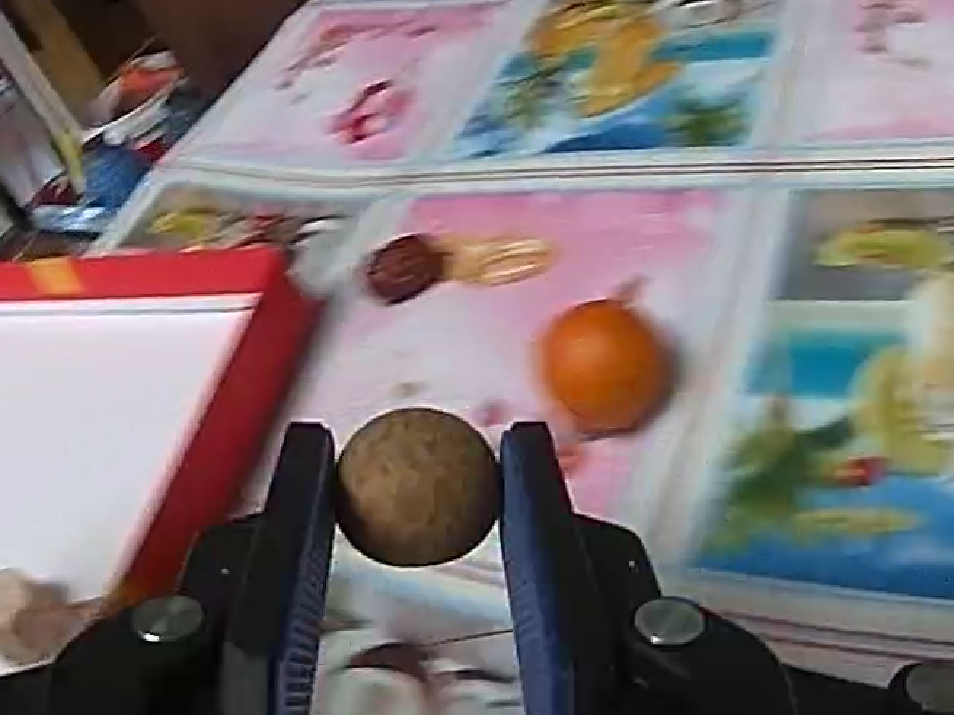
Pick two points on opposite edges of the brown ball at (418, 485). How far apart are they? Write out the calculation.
True size ≈ 2.1 cm
Edge pixels: (418, 407), (418, 568)
Size in the image = 568 − 407 = 161 px
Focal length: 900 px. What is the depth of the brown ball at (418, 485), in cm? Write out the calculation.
Distance from the camera = focal length × true size / size in the image = 900 × 2.1 / 161 = 11.7 cm
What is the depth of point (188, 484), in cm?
24.4
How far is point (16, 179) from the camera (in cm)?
294.3
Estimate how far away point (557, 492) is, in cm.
10.1
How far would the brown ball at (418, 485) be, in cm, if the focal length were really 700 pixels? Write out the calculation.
Distance from the camera = focal length × true size / size in the image = 700 × 2.1 / 161 = 9.1 cm
